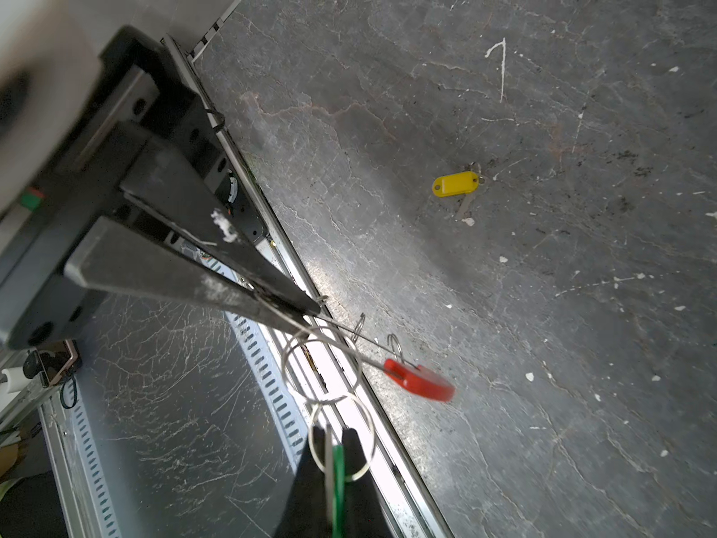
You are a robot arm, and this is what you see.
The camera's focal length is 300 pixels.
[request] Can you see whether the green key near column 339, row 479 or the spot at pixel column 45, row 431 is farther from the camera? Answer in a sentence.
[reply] Of the green key near column 339, row 479 and the spot at pixel column 45, row 431, the more distant from the viewpoint is the spot at pixel column 45, row 431.
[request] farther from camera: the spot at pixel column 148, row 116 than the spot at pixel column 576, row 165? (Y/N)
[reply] N
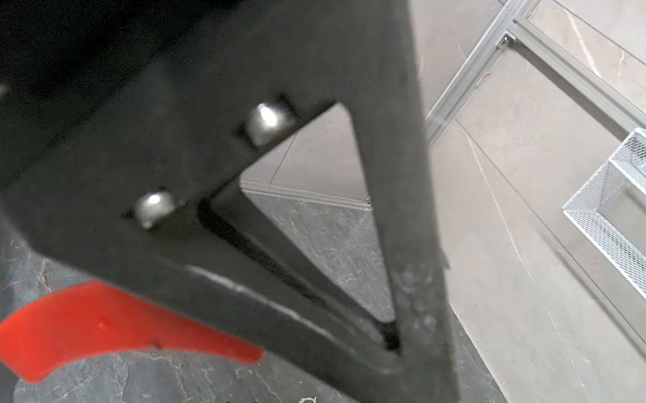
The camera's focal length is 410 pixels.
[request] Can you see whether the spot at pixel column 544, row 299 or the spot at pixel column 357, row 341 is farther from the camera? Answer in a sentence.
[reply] Of the spot at pixel column 544, row 299 and the spot at pixel column 357, row 341, the more distant from the viewpoint is the spot at pixel column 544, row 299.
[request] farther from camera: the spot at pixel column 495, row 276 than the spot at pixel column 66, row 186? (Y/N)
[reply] Y
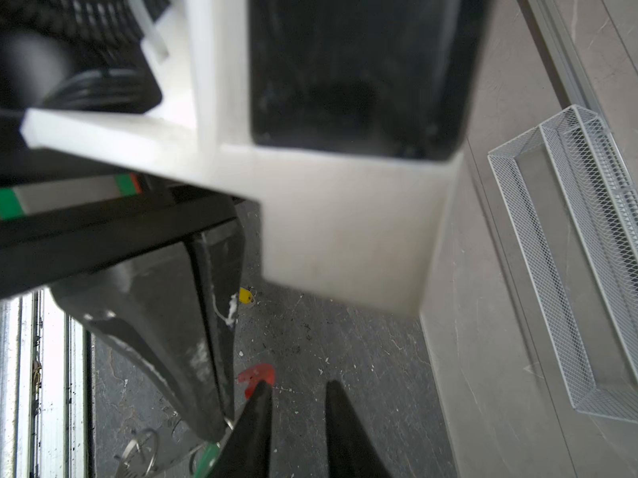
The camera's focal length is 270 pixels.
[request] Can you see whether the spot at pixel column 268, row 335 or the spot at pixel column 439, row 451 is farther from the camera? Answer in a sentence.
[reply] Of the spot at pixel column 268, row 335 and the spot at pixel column 439, row 451, the more distant from the viewpoint is the spot at pixel column 439, row 451.
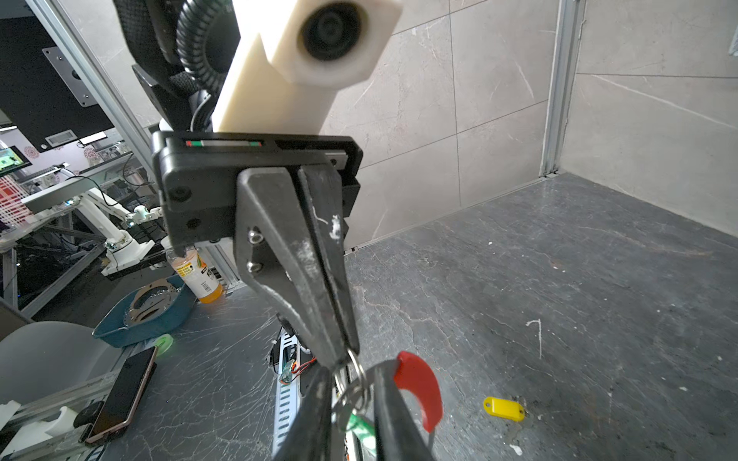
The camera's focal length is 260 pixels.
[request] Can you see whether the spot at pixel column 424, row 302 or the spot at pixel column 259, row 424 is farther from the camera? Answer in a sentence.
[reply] Of the spot at pixel column 424, row 302 and the spot at pixel column 259, row 424, the more distant from the viewpoint is the spot at pixel column 424, row 302.
